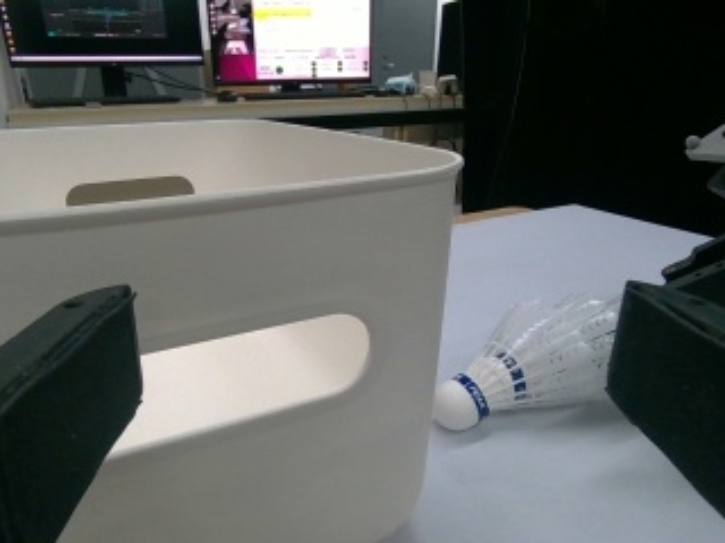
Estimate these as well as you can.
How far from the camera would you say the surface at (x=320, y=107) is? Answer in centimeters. 152.4 cm
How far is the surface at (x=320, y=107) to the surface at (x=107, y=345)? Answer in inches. 60.7 in
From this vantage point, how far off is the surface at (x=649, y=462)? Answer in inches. 9.6 in
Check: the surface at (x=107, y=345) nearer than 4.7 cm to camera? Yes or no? no
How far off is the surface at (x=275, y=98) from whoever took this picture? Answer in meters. 1.711 m
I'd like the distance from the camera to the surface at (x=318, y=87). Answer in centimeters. 184.6 cm
